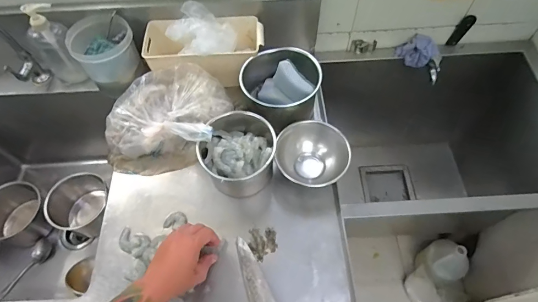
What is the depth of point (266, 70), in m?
0.73
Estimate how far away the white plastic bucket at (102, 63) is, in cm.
84.8
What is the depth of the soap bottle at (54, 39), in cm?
86.1
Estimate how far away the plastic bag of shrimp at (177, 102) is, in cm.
77.2
